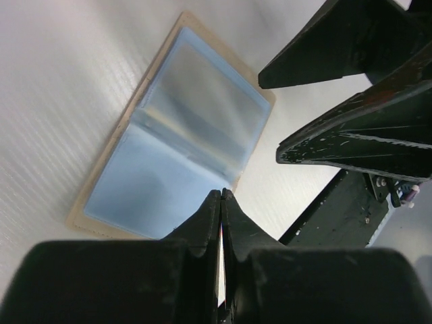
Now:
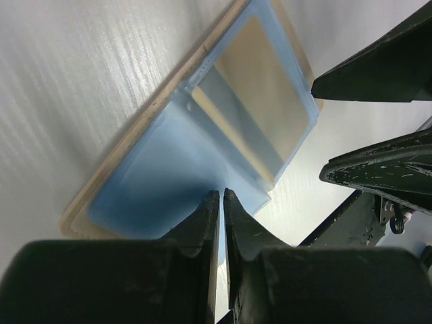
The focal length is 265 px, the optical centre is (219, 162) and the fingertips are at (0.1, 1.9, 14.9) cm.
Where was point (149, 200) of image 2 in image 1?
[130, 198]
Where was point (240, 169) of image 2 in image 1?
[205, 165]
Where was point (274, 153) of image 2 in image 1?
[235, 145]
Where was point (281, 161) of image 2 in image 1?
[243, 151]
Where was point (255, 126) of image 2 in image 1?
[209, 126]
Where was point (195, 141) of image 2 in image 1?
[158, 148]
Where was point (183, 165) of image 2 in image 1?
[152, 168]
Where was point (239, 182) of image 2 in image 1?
[205, 176]
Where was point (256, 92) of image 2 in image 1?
[203, 99]
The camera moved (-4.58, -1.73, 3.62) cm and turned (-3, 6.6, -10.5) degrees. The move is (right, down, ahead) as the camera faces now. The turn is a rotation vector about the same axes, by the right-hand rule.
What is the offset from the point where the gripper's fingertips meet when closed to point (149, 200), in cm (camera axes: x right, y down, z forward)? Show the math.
In image 1: (130, 198)
Lens distortion: small
Corrected for the turn = (130, 198) rotated by (3, -6.6, 10.5) degrees = (91, 165)
Disparity in x = 91 − 149 = -58 px
Pixels from centre = 91 − 219 = -128 px
Depth = (focal length × move right − pixels from centre × move ahead) / disparity = (265 × (-4.58) − (-128) × 3.62) / (-58) = (-1213.7 − (-463.36)) / (-58) = -750.34 / (-58) = 12.9 cm
Right of the camera = (x − centre x) × depth / focal length = (149 − 219) × 12.9 / 265 = -3.4 cm
Down from the camera = (y − centre y) × depth / focal length = (200 − 162) × 12.9 / 265 = 1.8 cm
From the fingertips = (right, down, depth) − fingertips = (-3.4, 1.8, 12.9) − (0.1, 1.9, 14.9) = (-3.5, -0.1, -2.0) cm
If I closed now, would that point be between the fingertips? maybe
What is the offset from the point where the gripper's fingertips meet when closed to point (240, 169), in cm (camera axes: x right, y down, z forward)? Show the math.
In image 1: (205, 165)
Lens distortion: small
Corrected for the turn = (205, 165) rotated by (3, -6.6, 10.5) degrees = (175, 146)
Disparity in x = 175 − 240 = -65 px
Pixels from centre = 175 − 219 = -44 px
Depth = (focal length × move right − pixels from centre × move ahead) / disparity = (265 × (-4.58) − (-44) × 3.62) / (-65) = (-1213.7 − (-159.28)) / (-65) = -1054.42 / (-65) = 16.2 cm
Right of the camera = (x − centre x) × depth / focal length = (240 − 219) × 16.2 / 265 = 1.3 cm
Down from the camera = (y − centre y) × depth / focal length = (169 − 162) × 16.2 / 265 = 0.4 cm
From the fingertips = (right, down, depth) − fingertips = (1.3, 0.4, 16.2) − (0.1, 1.9, 14.9) = (1.2, -1.5, 1.3) cm
If I closed now, would that point be between the fingertips? no
